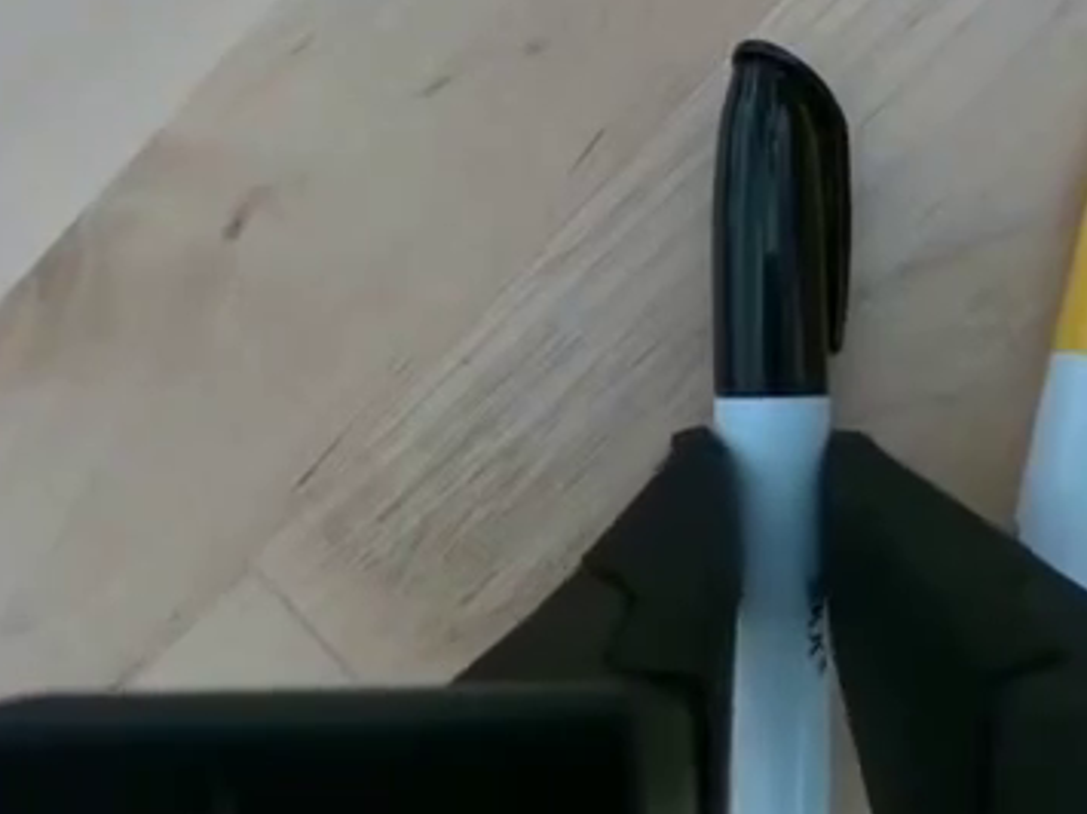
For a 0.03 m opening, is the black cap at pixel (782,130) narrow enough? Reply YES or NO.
YES.
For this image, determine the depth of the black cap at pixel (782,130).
About 0.098 m.
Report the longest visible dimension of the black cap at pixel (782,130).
About 0.034 m.
